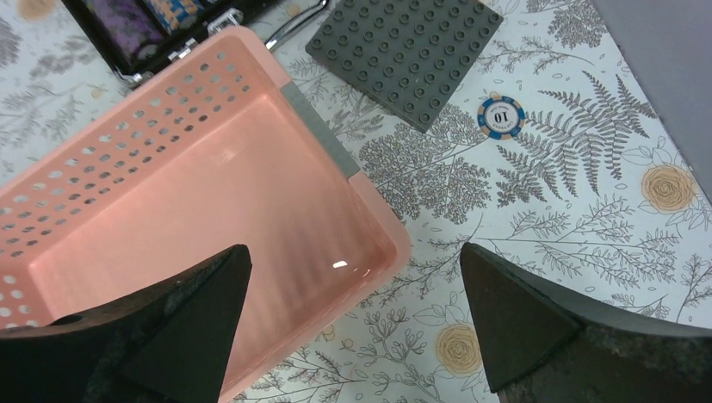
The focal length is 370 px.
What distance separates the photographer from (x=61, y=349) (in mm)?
56

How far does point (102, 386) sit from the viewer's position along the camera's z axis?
6.5cm

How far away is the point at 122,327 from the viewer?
0.071 m

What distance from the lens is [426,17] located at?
12.90 inches

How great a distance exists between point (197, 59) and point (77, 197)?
15.3cm

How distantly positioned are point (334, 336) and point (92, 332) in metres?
0.254

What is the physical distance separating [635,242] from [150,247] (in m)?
0.407

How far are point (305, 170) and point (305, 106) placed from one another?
8.6 cm

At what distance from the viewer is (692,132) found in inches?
12.14

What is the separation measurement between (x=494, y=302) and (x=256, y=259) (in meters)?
0.239

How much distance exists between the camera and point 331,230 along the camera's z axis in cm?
31.4

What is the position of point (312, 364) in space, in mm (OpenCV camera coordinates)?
(-35, 132, 298)

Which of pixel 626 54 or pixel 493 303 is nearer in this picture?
pixel 493 303

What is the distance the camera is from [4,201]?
26.0 centimetres

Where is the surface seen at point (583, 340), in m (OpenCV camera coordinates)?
(0.043, 0.026, 0.069)

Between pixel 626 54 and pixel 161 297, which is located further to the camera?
pixel 626 54

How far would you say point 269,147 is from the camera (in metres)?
0.333

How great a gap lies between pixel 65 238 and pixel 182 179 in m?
0.116

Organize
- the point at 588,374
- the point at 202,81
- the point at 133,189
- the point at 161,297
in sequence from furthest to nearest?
the point at 133,189, the point at 202,81, the point at 161,297, the point at 588,374

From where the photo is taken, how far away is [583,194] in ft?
1.007

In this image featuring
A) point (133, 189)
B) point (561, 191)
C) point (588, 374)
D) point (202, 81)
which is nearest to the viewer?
point (588, 374)

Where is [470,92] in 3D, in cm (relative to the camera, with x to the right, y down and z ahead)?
(10.2, -9.7, 33.1)

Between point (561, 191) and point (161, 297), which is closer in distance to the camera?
point (161, 297)
